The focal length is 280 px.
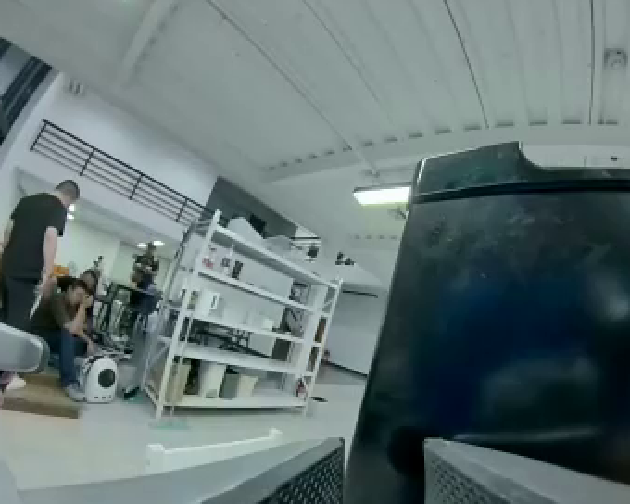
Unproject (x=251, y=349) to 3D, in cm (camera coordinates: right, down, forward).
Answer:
(-126.2, 179.5, 518.8)

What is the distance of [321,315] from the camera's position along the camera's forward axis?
3.996 meters

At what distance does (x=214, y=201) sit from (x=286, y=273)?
3063mm

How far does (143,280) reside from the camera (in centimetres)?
466.5

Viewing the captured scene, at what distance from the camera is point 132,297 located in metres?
4.508

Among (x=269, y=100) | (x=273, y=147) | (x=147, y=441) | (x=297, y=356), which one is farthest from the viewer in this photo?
(x=297, y=356)

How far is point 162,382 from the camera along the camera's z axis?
7.650 ft

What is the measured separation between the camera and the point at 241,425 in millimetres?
2616

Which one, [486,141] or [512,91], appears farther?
[486,141]

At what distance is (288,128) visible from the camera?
2788mm

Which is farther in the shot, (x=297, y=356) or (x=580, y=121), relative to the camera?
(x=297, y=356)

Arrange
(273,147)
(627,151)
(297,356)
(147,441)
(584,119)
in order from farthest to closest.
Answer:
(297,356), (273,147), (147,441), (584,119), (627,151)

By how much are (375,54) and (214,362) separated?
2.980 meters

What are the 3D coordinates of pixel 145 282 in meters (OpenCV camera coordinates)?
(-2.930, 0.429, 4.695)

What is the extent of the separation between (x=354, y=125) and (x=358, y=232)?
227.6 centimetres

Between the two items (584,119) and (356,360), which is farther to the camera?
(356,360)

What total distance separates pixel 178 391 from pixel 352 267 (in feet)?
12.243

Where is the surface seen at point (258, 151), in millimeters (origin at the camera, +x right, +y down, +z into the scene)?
(-672, -1171, 3335)

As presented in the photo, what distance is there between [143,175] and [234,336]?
3567 mm

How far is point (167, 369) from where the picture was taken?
2.363 meters

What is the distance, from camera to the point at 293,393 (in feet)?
12.527

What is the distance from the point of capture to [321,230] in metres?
4.516

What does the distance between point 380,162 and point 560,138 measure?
57.21 inches
